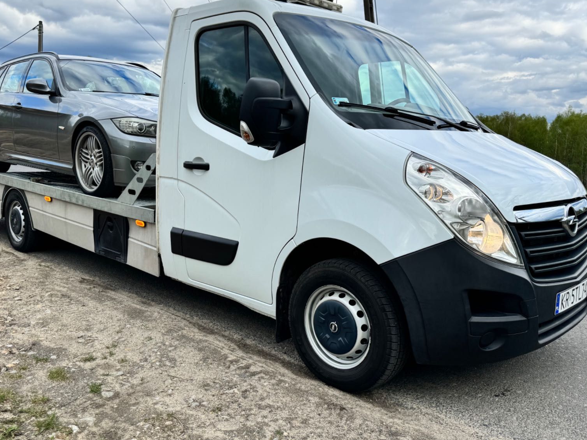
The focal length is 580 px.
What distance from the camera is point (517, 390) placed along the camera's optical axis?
3543 mm

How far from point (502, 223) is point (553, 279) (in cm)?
50

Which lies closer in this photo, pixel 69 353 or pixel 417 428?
pixel 417 428

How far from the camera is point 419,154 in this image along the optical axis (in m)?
3.04

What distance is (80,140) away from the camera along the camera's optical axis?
5.71 m

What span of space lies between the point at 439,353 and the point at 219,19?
257cm

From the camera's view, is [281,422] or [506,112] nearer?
[281,422]

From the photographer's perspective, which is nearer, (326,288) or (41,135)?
(326,288)

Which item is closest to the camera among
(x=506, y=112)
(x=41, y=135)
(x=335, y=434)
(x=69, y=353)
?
(x=335, y=434)

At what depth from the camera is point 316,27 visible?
3.80 m

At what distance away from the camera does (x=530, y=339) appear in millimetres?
3041

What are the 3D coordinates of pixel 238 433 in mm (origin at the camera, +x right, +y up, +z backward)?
(-268, -1043, -2864)

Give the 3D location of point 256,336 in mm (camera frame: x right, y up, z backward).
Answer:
(-276, -855, -4320)

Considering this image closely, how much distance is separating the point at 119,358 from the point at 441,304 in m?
2.08

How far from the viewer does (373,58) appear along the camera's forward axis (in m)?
3.97

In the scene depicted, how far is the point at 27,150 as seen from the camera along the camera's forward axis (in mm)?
6631

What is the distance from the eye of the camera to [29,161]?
6.65 m

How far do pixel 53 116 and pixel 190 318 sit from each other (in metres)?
2.93

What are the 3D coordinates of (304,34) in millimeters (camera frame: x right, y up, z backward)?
(69, 1173, -3664)

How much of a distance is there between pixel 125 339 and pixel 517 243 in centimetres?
266

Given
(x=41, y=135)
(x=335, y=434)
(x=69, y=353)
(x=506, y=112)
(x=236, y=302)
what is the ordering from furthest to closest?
(x=506, y=112)
(x=41, y=135)
(x=236, y=302)
(x=69, y=353)
(x=335, y=434)

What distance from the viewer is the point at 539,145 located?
49372mm

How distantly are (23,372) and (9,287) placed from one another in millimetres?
2084
